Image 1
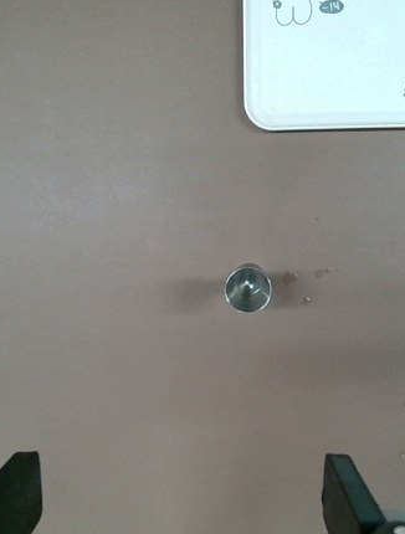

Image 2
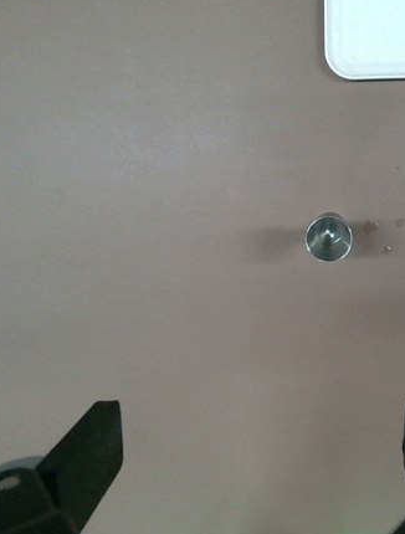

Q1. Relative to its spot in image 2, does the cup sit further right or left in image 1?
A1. left

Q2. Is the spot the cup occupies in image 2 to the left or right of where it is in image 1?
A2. right

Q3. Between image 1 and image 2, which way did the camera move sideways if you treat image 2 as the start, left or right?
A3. right

